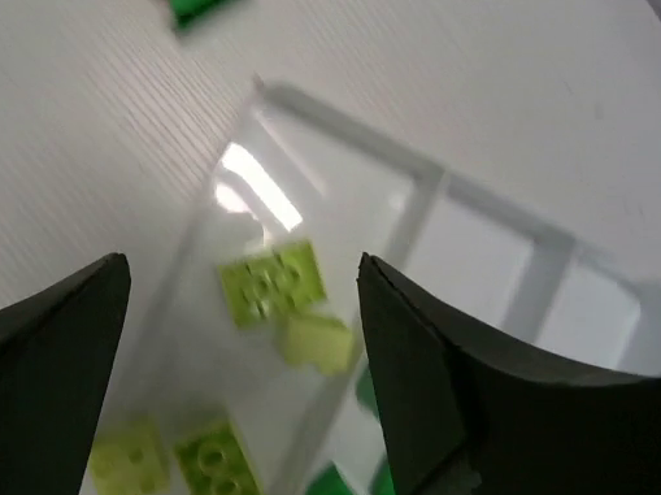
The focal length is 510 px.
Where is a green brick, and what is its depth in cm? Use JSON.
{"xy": [216, 468], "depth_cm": 23.8}
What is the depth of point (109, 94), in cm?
25.4
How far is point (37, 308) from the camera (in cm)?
10.1
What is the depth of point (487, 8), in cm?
27.7
